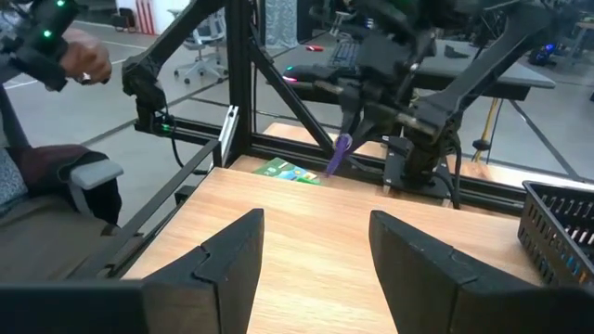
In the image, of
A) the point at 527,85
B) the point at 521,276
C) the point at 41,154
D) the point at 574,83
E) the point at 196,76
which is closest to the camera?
the point at 521,276

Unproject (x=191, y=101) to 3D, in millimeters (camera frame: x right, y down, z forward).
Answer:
(-1010, -662, 2959)

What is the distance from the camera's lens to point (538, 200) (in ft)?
0.750

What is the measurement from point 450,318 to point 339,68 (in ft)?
3.178

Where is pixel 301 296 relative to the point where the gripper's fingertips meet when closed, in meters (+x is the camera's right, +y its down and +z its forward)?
(-0.006, 0.071, 0.102)

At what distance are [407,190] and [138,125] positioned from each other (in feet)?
1.998

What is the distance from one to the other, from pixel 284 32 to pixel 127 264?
496.3cm

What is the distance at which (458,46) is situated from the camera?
3.370ft

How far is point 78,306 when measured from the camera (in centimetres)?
3.6

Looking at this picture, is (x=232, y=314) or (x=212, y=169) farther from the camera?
(x=212, y=169)

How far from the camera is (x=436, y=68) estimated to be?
32.38 inches

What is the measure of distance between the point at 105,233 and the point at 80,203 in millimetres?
170

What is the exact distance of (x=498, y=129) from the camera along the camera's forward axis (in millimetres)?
2937

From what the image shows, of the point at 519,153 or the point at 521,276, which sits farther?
the point at 519,153

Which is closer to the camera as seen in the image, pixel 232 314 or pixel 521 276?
pixel 232 314

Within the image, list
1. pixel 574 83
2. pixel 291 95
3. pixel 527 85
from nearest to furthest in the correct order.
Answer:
pixel 291 95 < pixel 527 85 < pixel 574 83

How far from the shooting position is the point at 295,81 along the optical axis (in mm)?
885

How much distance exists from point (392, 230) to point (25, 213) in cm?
86.7

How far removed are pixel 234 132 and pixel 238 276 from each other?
562 mm

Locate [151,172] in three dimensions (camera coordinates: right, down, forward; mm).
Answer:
(-918, 21, 1934)

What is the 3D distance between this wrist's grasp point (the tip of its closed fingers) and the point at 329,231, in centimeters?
16.2

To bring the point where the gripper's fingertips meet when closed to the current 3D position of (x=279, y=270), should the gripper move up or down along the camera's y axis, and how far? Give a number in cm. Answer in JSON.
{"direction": "down", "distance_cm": 5.9}

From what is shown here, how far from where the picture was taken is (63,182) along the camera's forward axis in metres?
0.713

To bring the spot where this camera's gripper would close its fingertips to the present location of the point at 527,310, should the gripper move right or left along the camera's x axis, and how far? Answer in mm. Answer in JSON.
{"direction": "right", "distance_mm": 24}

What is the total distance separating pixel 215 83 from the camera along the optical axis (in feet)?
11.372

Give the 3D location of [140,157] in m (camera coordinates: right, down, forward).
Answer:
(-1.065, -0.080, 2.079)

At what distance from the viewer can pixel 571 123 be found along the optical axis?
311.9 cm
